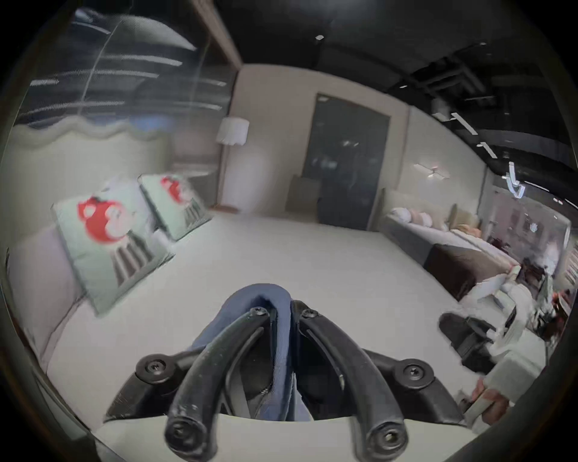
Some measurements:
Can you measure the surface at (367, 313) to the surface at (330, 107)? 3.00 meters
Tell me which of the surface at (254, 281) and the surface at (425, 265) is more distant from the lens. The surface at (425, 265)
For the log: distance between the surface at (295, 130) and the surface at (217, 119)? 1.22 meters
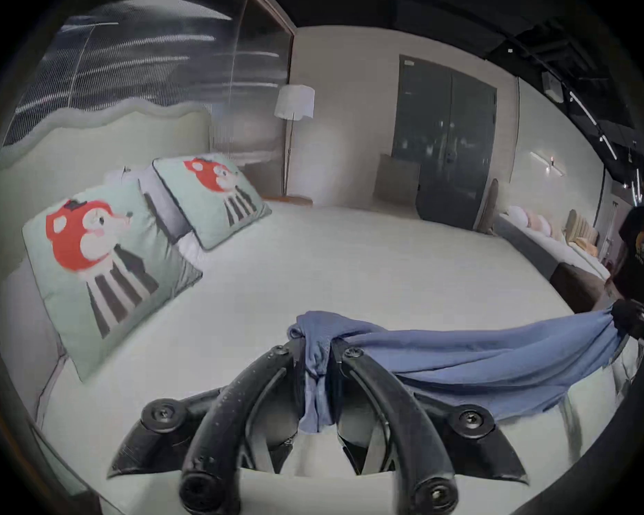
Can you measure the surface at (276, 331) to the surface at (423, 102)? 2.78 meters
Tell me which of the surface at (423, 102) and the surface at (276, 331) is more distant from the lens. The surface at (423, 102)
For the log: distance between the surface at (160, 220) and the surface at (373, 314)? 0.73 meters
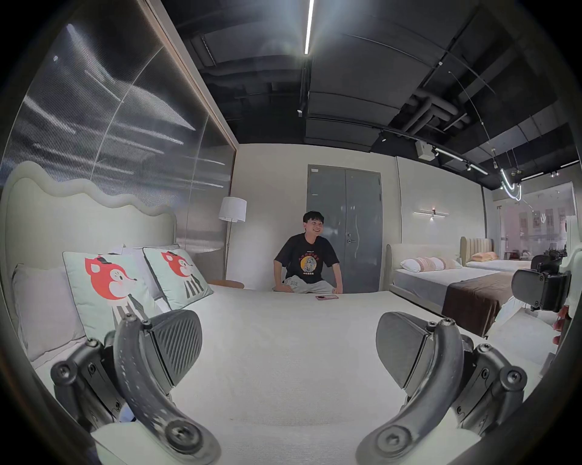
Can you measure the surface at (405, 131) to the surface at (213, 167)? 3.84 meters
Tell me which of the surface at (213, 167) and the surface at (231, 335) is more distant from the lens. The surface at (213, 167)
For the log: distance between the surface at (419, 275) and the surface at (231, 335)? 2.57 meters
